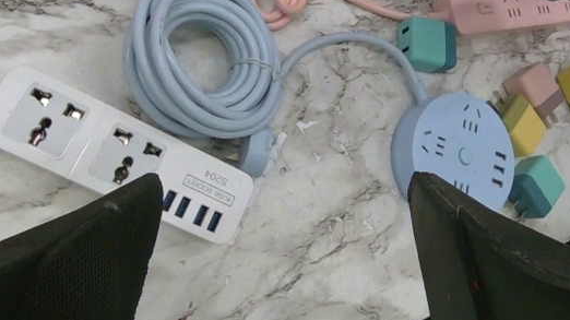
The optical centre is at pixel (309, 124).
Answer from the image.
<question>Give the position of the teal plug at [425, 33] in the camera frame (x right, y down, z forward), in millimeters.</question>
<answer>(98, -76, 398)</answer>
